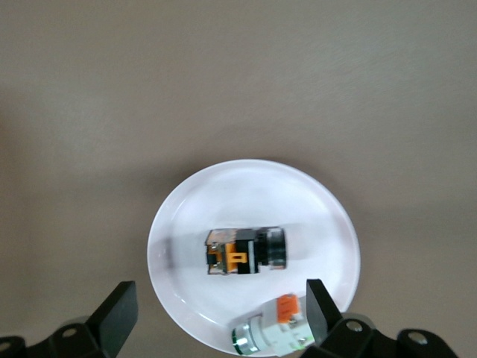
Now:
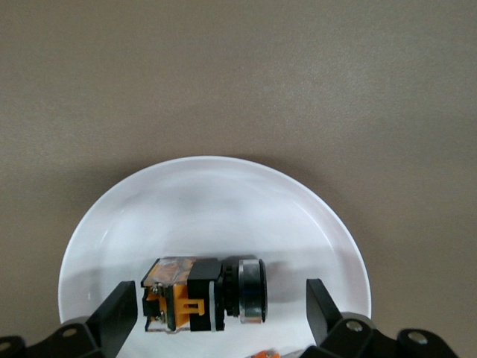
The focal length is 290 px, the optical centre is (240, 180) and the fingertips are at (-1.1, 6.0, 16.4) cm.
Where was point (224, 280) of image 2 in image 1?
[258, 241]
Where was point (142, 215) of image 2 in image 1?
[199, 200]
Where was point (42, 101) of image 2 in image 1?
[130, 124]
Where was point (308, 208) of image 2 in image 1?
[314, 193]
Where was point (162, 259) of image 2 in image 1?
[214, 230]
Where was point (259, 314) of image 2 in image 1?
[282, 263]
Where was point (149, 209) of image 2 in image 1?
[204, 196]
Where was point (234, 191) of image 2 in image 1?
[263, 182]
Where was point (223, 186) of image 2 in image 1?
[255, 179]
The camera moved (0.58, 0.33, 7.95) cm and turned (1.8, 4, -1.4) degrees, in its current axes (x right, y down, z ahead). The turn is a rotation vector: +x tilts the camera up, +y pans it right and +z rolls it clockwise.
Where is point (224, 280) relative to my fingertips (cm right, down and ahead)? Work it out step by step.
In image 1: (258, 241)
Lens distortion: small
Without the rotation = (258, 241) rotated by (-1.8, -4, 1.4) degrees = (236, 251)
Disparity in y = 251 - 280 = -29 px
Pixels from centre = 251 - 180 = 71 px
Depth = (focal length · move down - pixels from centre · move ahead) / disparity = (290 · 0.33 - 71 · 7.95) / (-29) = (95.7 - 564.45) / (-29) = -468.75 / (-29) = 16.2 cm
Right of the camera = (x - centre x) · depth / focal length = (224 - 240) · 16.2 / 290 = -0.9 cm
Down from the camera = (y - centre y) · depth / focal length = (280 - 180) · 16.2 / 290 = 5.6 cm
Offset = (right, down, depth) - fingertips = (-0.9, 5.6, 16.2) - (-1.1, 6.0, 16.4) = (0.2, -0.4, -0.2) cm
Would closing now pinch that exact spot? yes
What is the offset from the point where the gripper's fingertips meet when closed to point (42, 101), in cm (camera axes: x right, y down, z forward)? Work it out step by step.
In image 1: (130, 124)
Lens distortion: small
Without the rotation = (130, 124) rotated by (-1.8, -4, 1.4) degrees = (108, 129)
Disparity in x = 108 - 42 = 66 px
Pixels from centre = 108 - 240 = -132 px
Depth = (focal length · move right - pixels from centre · move ahead) / disparity = (290 · 0.58 - (-132) · 7.95) / 66 = (168.2 - (-1049.4)) / 66 = 1217.6 / 66 = 18.4 cm
Right of the camera ≈ -12.7 cm
Down from the camera ≈ -5.1 cm
Offset = (right, down, depth) - fingertips = (-12.7, -5.1, 18.4) - (-1.1, 6.0, 16.4) = (-11.6, -11.1, 2.0) cm
Would closing now pinch that exact spot? no
